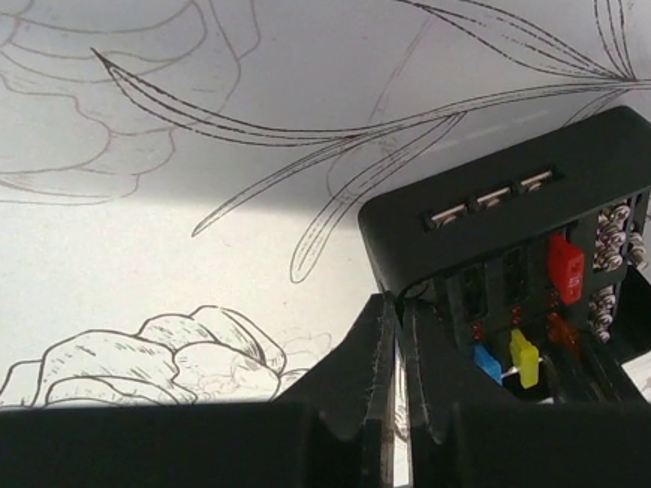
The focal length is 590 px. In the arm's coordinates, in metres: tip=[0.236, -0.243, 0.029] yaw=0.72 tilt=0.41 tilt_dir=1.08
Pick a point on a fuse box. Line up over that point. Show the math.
Fuse box: pixel (521, 241)
Going straight down, the gripper lands at: (353, 246)
Offset right in the picture ~ 0.034 m
Offset up in the picture ~ 0.017 m
Picture right, in the arm's axes = (cos(yaw), sin(yaw)) = (cos(0.72), sin(0.72)) = (0.752, 0.659)
Picture up, in the arm's axes = (-sin(yaw), cos(yaw)) = (-0.659, 0.752)
Move = offset right * picture right + offset up * picture up = 0.034 * (0.752, 0.659) + 0.017 * (-0.659, 0.752) = (0.014, 0.035) m
New position = tip + move = (0.236, -0.243) + (0.014, 0.035) = (0.250, -0.208) m
Length of the move = sqrt(0.014**2 + 0.035**2) = 0.038 m
Lined up before moving (within 0.02 m)? 0.038 >= 0.02, so no
